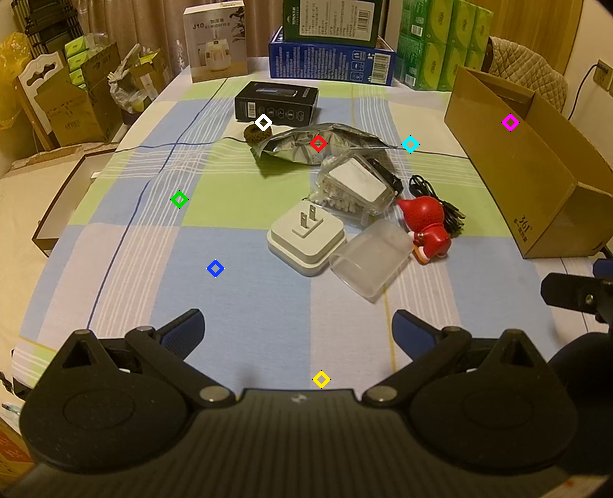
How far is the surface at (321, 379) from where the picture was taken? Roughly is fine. 21 cm
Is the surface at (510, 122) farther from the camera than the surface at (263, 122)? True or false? False
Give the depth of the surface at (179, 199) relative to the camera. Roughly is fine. 34 cm
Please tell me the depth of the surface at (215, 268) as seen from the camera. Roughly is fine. 28 cm
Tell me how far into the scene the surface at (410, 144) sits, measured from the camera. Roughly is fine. 42 cm
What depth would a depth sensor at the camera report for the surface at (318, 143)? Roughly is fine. 35 cm
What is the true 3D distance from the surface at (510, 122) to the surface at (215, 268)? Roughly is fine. 41 cm
